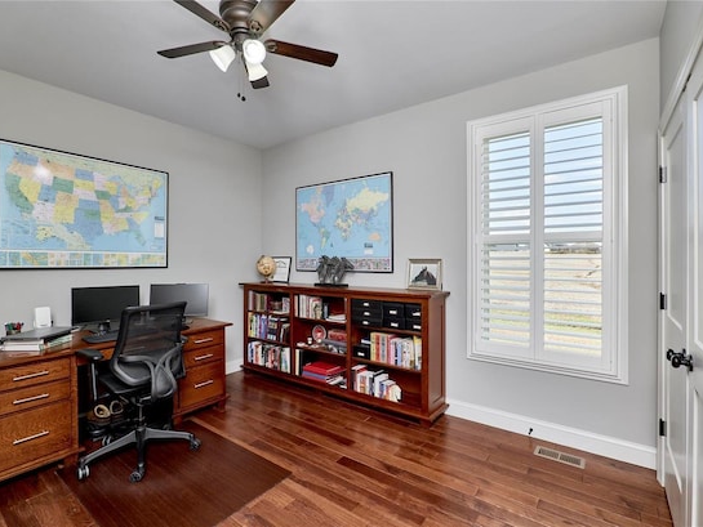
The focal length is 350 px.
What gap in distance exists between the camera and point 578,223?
2.43 metres

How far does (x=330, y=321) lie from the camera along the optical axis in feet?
11.0

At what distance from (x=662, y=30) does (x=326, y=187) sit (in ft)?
9.13

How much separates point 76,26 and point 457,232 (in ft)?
9.70

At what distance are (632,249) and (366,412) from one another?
233 centimetres

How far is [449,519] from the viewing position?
70.5 inches

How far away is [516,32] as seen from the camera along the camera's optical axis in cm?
218

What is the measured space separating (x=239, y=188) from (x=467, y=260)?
9.29ft

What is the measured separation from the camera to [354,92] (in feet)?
9.61

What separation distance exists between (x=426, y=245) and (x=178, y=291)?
7.89ft

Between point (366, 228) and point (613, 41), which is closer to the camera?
point (613, 41)

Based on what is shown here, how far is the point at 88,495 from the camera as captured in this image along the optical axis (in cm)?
195

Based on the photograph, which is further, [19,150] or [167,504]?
[19,150]

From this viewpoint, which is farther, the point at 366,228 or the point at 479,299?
the point at 366,228

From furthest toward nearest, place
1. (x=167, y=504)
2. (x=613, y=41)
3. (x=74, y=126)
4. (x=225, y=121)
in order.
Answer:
(x=225, y=121) → (x=74, y=126) → (x=613, y=41) → (x=167, y=504)

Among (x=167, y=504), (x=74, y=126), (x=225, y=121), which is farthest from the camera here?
(x=225, y=121)

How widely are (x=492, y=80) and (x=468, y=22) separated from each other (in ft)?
2.63

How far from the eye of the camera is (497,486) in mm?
2061

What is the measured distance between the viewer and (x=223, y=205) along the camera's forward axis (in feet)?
13.3

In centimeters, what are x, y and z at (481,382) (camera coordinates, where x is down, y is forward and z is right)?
(98, 287, 108)

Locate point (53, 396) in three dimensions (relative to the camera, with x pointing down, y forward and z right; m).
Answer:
(0.84, 2.17, -1.89)

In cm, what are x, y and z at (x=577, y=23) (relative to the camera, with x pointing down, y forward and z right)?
(-145, 210, 136)

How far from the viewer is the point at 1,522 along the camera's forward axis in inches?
68.5
